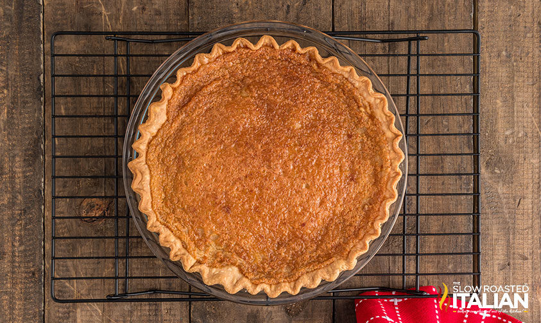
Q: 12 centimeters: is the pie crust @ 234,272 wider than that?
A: yes
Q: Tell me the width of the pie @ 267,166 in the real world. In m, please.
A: Maybe 0.237 meters.
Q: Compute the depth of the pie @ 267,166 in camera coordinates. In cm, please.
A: About 38.1 centimeters.
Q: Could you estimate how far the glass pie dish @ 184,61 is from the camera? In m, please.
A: It's 0.406 meters away.
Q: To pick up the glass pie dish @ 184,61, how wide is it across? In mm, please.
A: 254 millimeters
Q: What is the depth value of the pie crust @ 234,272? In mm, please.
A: It's roughly 388 millimeters from the lens.
